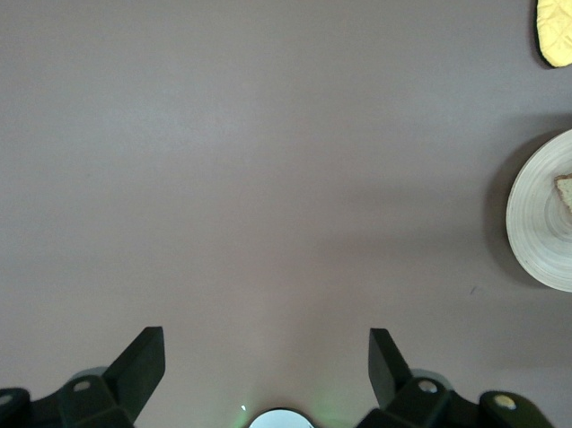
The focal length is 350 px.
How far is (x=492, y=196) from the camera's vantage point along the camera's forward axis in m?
0.63

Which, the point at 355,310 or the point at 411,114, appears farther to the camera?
the point at 355,310

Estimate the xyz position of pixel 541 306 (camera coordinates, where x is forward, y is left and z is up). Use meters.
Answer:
(0.666, -0.496, -0.180)

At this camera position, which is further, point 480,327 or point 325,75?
point 480,327

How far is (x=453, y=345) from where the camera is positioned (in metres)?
0.68

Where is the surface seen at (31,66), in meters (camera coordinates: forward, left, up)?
(0.601, 0.438, 0.254)

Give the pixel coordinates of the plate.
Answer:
(537,219)

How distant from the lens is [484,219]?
638mm

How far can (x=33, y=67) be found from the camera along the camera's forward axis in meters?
0.60

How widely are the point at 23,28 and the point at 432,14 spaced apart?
2.252ft

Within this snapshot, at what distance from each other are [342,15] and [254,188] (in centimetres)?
32.7

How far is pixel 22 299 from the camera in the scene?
67.7cm

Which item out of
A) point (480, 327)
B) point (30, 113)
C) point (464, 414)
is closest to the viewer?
point (464, 414)

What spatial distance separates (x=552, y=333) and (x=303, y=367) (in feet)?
1.63

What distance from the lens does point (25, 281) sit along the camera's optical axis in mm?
670

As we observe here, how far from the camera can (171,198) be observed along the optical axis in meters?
0.64

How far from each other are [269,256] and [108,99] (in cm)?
39.9

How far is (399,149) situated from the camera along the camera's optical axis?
61.6cm
